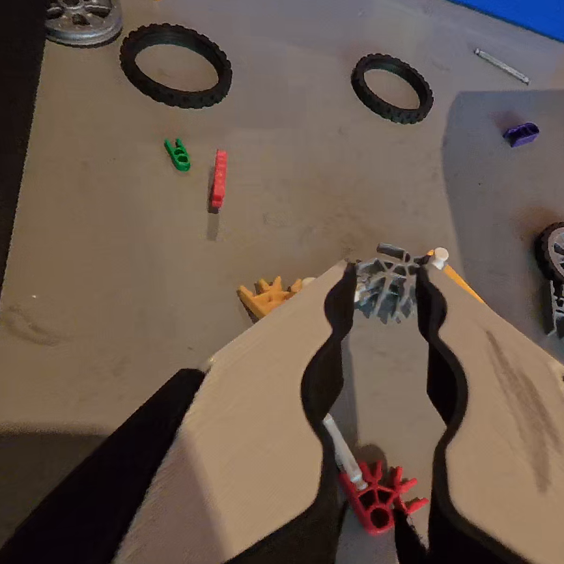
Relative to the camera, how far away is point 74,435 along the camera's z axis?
17.0 cm

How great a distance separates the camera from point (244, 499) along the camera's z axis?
7.2 cm

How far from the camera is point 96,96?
24.1cm

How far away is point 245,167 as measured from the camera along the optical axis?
0.784 ft

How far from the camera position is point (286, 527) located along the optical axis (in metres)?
0.067

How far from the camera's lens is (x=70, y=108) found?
23.5 cm

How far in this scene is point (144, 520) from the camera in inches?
2.82

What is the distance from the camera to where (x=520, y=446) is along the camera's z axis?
0.238 feet

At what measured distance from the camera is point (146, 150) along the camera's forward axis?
23.2cm
